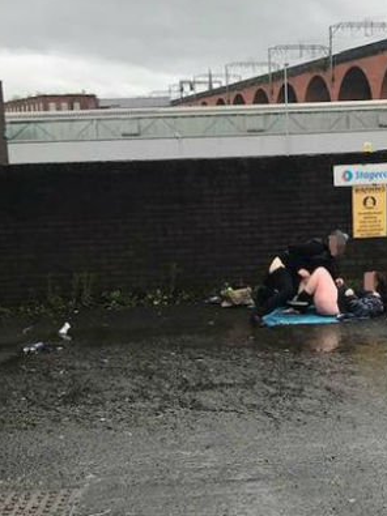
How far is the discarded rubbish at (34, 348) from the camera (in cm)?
717.8
